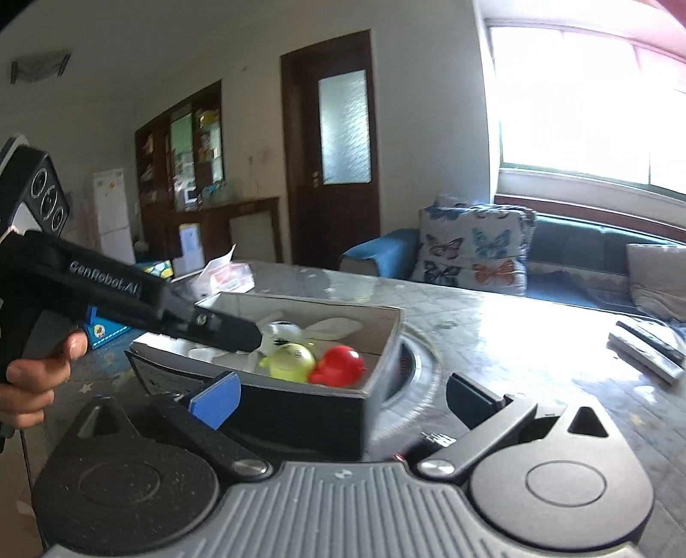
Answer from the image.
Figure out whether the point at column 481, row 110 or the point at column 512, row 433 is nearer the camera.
the point at column 512, row 433
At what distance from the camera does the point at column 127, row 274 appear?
0.11 meters
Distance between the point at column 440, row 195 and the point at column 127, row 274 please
1.90 meters
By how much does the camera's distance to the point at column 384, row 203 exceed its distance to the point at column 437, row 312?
1.64 meters
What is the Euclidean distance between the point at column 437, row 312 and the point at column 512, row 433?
0.48 meters
